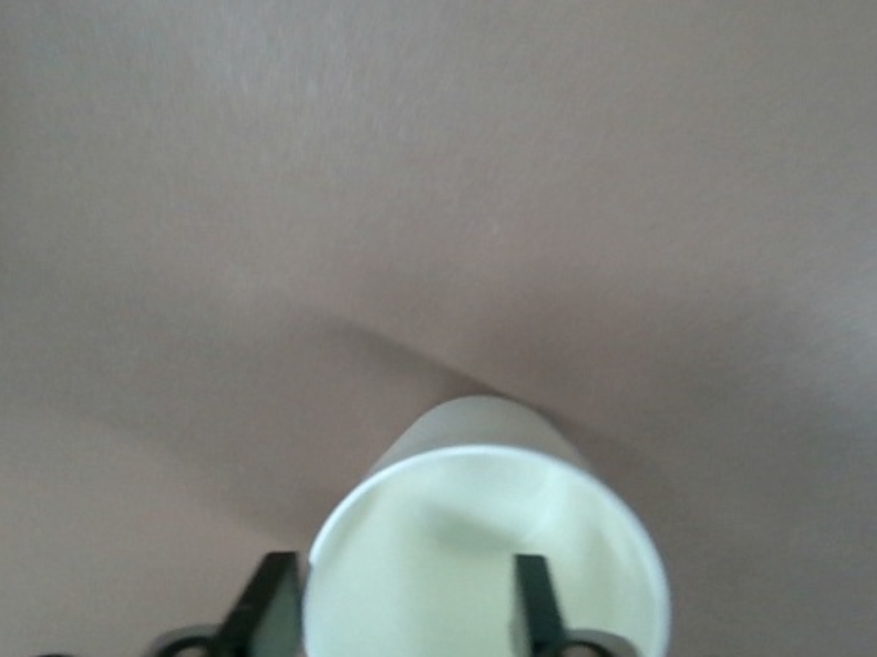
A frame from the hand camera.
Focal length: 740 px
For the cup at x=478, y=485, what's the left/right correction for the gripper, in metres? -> 0.019 metres to the right, approximately.
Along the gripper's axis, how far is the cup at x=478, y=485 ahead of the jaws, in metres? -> About 0.073 metres along the axis.
